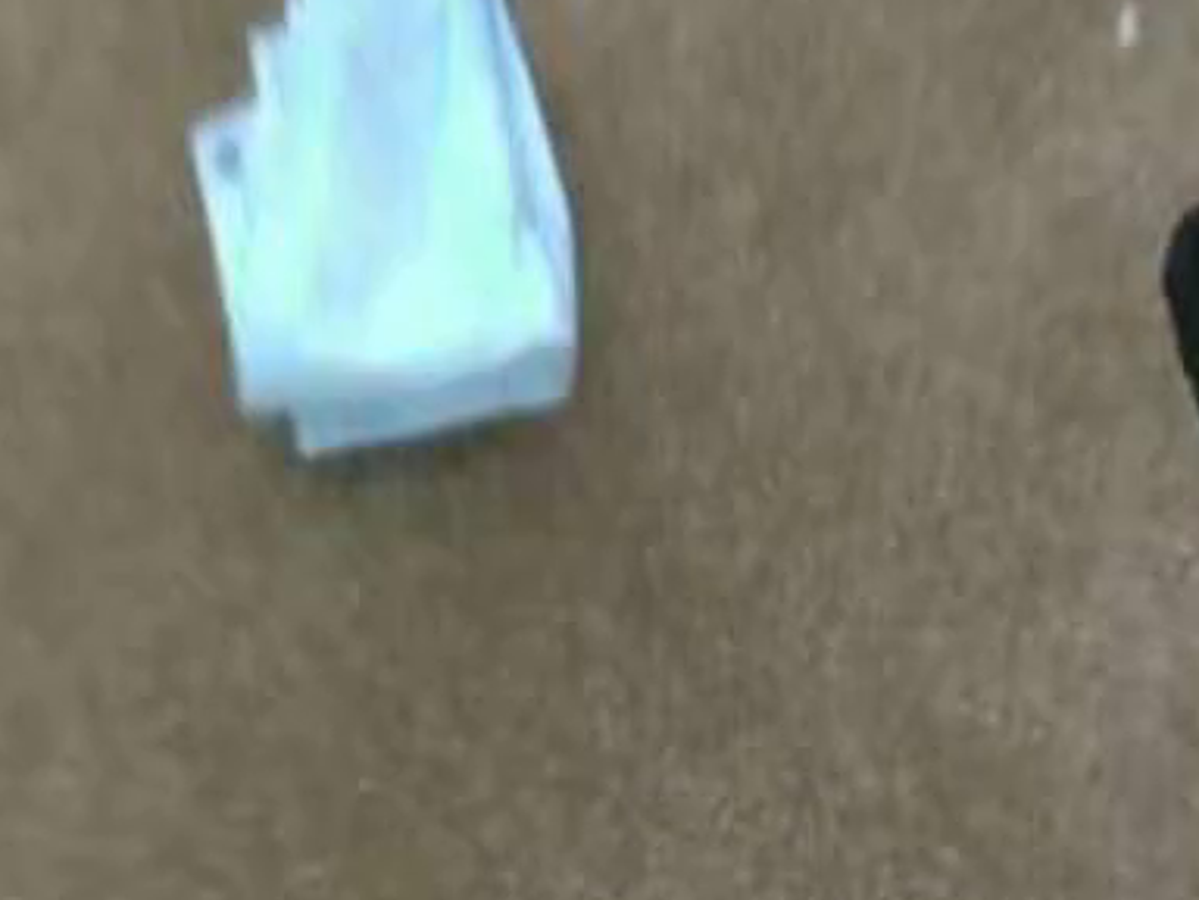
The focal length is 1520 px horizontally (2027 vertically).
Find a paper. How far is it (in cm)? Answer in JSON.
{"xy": [385, 179], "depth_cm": 29.6}
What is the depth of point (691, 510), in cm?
29.9
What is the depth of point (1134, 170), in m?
0.321
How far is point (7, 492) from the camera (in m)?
0.312
